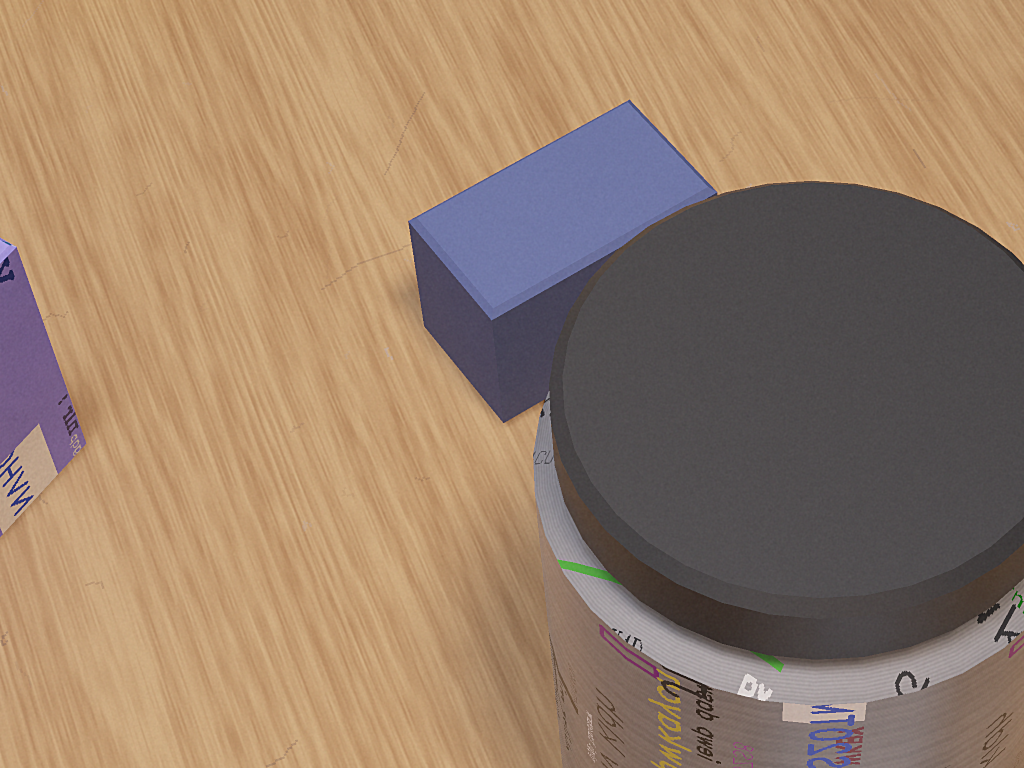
- Which object lies further away from the lens, the jar near (789, 490) or the block near (540, 247)? Reply in plain English.
- Of the two, the jar near (789, 490) and the block near (540, 247), the farther is the block.
- Say which is more distant from the camera: the surface at (535, 607) or the surface at (866, 700). Reply in plain English.
- Of the surface at (535, 607) and the surface at (866, 700), the more remote from the camera is the surface at (535, 607).
- Depth reading at the surface at (598, 662)? Reply in plain English.
- The camera sees the surface at (598, 662) at a depth of 373 millimetres.
- What's the spatial distance between the jar near (789, 490) and the surface at (866, 700)? Reply in plain English.
- In the real scene, the jar near (789, 490) and the surface at (866, 700) are separated by 31 millimetres, point to point.
